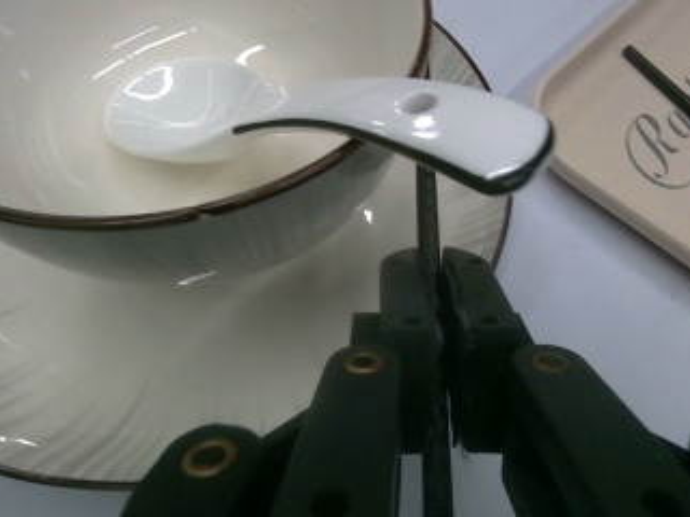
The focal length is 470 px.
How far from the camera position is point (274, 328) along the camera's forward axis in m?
0.137

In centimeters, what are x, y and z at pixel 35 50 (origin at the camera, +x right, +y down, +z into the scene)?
(-8.1, -5.5, 13.1)

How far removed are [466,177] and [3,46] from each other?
0.126 m

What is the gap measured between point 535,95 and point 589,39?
44mm

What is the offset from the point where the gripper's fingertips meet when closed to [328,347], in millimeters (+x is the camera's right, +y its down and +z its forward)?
(-24, 18, 22)

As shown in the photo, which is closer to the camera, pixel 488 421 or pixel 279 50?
pixel 488 421

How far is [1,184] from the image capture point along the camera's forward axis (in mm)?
118

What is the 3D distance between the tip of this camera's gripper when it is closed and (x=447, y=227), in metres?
0.038

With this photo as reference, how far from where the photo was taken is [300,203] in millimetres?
85

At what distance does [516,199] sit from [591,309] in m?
0.046

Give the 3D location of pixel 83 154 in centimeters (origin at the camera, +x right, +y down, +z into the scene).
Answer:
(-7.3, -2.9, 13.7)

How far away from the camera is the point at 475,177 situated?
64 mm

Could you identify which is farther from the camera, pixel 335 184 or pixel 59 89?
pixel 59 89

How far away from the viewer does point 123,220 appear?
0.075 metres

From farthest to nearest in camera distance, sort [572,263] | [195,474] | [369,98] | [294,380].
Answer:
[572,263] > [294,380] > [369,98] > [195,474]

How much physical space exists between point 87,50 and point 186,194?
0.048 meters

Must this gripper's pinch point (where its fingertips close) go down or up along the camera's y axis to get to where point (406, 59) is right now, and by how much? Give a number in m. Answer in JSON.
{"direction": "up", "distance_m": 0.053}

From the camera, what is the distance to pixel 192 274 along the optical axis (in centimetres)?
9.6

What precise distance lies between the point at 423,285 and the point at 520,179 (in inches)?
1.23

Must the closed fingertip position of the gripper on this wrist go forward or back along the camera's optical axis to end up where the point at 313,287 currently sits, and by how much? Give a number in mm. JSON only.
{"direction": "forward", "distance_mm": 31}

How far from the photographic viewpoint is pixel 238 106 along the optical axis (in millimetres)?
137

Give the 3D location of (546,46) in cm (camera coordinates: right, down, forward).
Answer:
(9.1, -9.6, 20.2)

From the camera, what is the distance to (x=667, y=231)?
5.79 inches

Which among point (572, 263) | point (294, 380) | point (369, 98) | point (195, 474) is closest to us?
point (195, 474)

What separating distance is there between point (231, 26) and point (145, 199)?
0.058 metres

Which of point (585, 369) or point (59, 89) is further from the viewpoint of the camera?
point (59, 89)

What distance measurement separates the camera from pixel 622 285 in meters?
0.149
